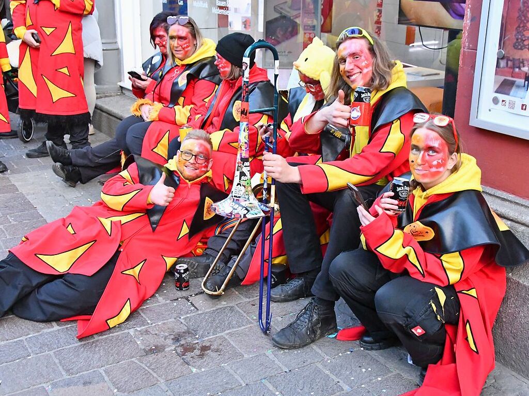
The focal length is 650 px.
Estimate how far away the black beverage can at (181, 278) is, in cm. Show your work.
Edges: (181, 263), (182, 290)
Physical span: about 16.0 cm
Span in the image = sqrt((182 - 181)^2 + (290 - 263)^2) = 27 px
Distance from the camera = focal length * physical span / span in the image = 650 * 16.0 / 27 = 385.2 cm
